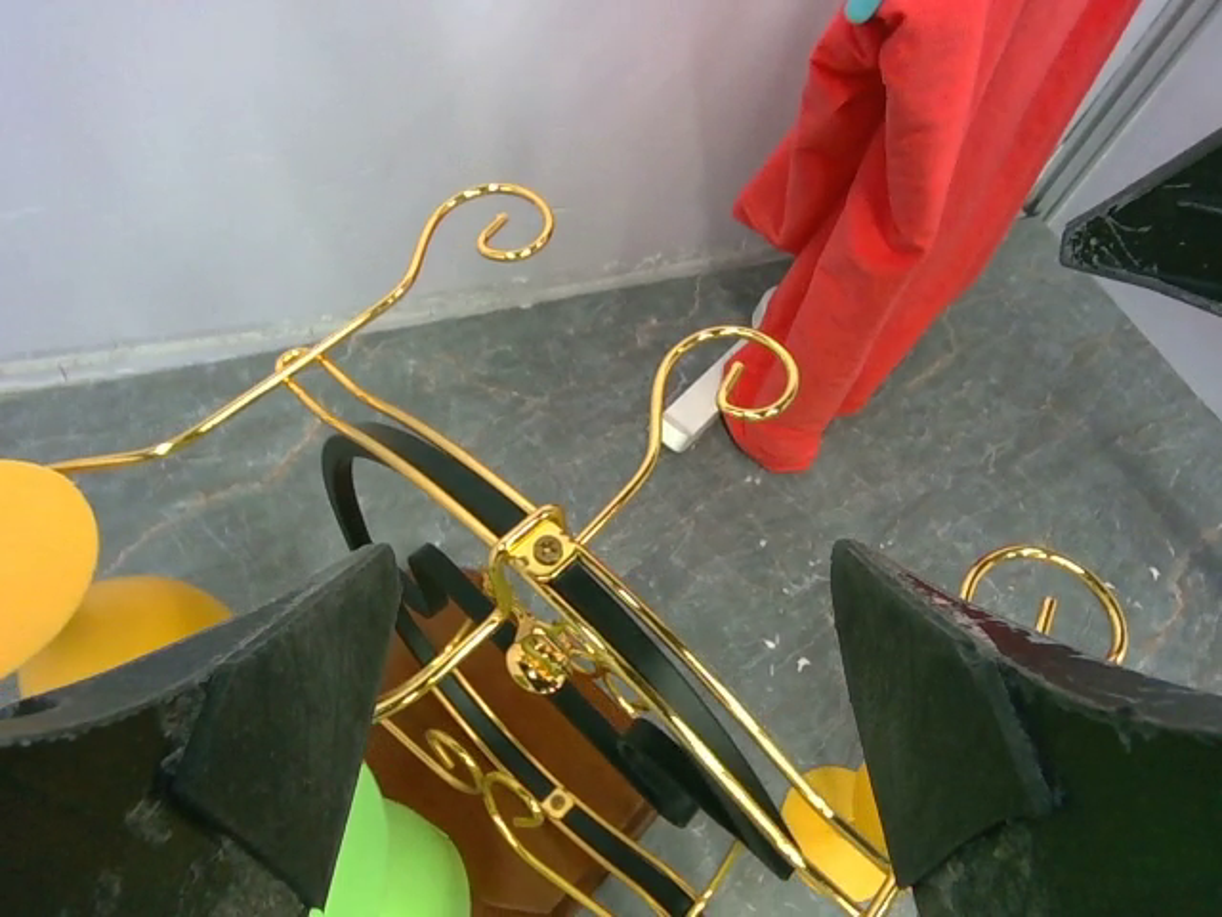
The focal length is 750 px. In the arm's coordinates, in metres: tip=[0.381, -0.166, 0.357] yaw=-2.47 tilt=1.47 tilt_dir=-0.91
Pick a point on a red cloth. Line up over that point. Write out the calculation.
Red cloth: pixel (940, 104)
Where the gripper would land: (583, 645)
Gap right in the picture ≈ 0.140 m
Gap up in the picture ≈ 0.225 m
Picture right, in the arm's axes = (cos(yaw), sin(yaw)) = (cos(-2.47), sin(-2.47)) = (-0.783, -0.622)
Picture up, in the arm's axes = (-sin(yaw), cos(yaw)) = (0.622, -0.783)
Move = gap right · picture right + gap up · picture up = 0.140 · (-0.783, -0.622) + 0.225 · (0.622, -0.783) = (0.030, -0.263) m
Target = tip + move = (0.381, -0.166) + (0.030, -0.263) = (0.411, -0.429) m
Distance to move = √(0.030² + (-0.263)²) = 0.265 m
Lined up to begin with (within 0.02 m)? 0.265 ≥ 0.02, so no
